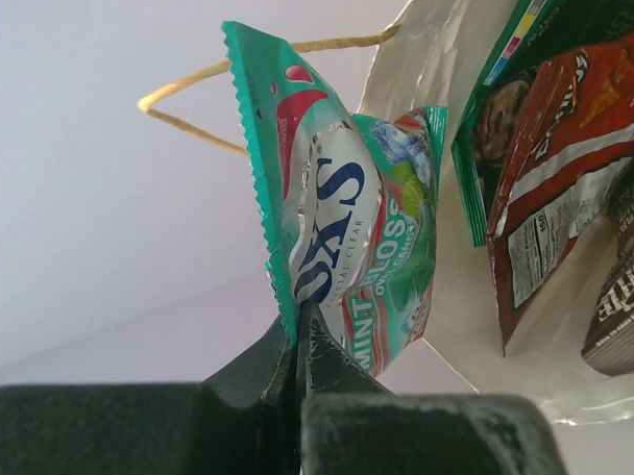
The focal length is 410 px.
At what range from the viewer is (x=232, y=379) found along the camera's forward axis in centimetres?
7.9

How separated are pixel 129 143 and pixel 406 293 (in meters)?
0.385

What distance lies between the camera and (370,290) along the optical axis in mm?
154

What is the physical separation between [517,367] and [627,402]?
0.063 meters

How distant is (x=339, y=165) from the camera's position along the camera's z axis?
5.03 inches

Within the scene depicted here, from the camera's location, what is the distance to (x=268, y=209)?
102 millimetres

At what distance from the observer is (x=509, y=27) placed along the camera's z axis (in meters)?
0.222

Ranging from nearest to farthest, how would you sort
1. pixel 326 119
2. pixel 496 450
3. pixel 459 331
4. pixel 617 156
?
1. pixel 496 450
2. pixel 326 119
3. pixel 459 331
4. pixel 617 156

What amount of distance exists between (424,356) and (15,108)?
1.668 feet

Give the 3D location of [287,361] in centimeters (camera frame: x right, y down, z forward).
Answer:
(-0.7, 2.8, 9.1)

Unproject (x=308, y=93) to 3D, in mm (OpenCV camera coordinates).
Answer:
(-2, -41, 115)

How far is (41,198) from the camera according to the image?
0.424 m

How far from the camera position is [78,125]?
0.410 m

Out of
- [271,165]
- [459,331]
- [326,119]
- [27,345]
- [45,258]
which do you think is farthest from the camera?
[27,345]

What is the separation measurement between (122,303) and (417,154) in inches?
19.19

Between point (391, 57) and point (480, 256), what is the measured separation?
0.569 feet

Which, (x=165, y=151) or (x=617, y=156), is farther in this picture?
(x=165, y=151)

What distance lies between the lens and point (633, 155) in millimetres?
315

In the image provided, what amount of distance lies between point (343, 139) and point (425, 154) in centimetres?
5.4

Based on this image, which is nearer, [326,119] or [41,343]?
[326,119]

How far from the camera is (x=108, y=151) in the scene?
0.437m

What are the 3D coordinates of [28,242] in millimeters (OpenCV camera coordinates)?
(-310, 5, 438)

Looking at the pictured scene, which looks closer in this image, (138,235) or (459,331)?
(459,331)
